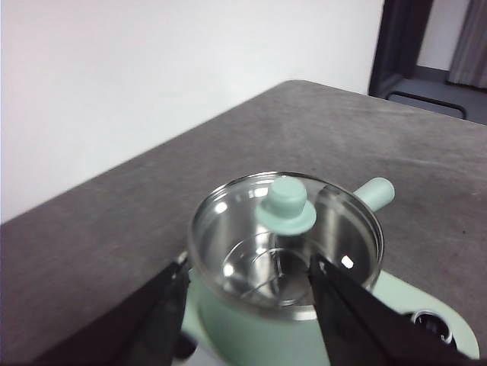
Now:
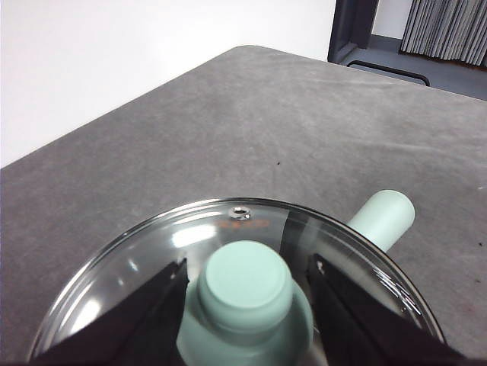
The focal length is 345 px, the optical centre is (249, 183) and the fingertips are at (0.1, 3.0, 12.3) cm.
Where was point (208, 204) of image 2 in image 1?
[270, 174]
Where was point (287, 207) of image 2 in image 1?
[310, 178]
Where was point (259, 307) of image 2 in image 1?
[293, 196]
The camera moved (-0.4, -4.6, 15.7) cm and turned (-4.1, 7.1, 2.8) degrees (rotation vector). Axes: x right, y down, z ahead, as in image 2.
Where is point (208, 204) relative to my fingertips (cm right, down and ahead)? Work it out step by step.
Match in image 1: (270, 174)
Lens distortion: small
Without the rotation = (270, 174) rotated by (4.1, -7.1, -2.8) degrees = (226, 149)
Disparity in y = 149 − 204 = -55 px
Pixels from centre = 149 − 183 = -34 px
Depth = (focal length × move down − pixels from centre × move ahead) / disparity = (345 × (-4.6) − (-34) × 15.7) / (-55) = (-1587 − (-533.8)) / (-55) = -1053.2 / (-55) = 19.1 cm
Right of the camera = (x − centre x) × depth / focal length = (208 − 249) × 19.1 / 345 = -2.3 cm
Down from the camera = (y − centre y) × depth / focal length = (204 − 183) × 19.1 / 345 = 1.2 cm
From the fingertips = (right, down, depth) − fingertips = (-2.3, 1.2, 19.1) − (0.1, 3.0, 12.3) = (-2.4, -1.8, 6.8) cm
Would the fingertips close on that exact spot? no
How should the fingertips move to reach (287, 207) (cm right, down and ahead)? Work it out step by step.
Match in image 1: (310, 178)
Lens distortion: small
Without the rotation = (310, 178) rotated by (4.1, -7.1, -2.8) degrees = (266, 152)
Disparity in y = 152 − 207 = -55 px
Pixels from centre = 152 − 183 = -31 px
Depth = (focal length × move down − pixels from centre × move ahead) / disparity = (345 × (-4.6) − (-31) × 15.7) / (-55) = (-1587 − (-486.7)) / (-55) = -1100.3 / (-55) = 20.0 cm
Right of the camera = (x − centre x) × depth / focal length = (287 − 249) × 20.0 / 345 = 2.2 cm
Down from the camera = (y − centre y) × depth / focal length = (207 − 183) × 20.0 / 345 = 1.4 cm
From the fingertips = (right, down, depth) − fingertips = (2.2, 1.4, 20.0) − (0.1, 3.0, 12.3) = (2.1, -1.6, 7.7) cm
Would the fingertips close on that exact spot? no
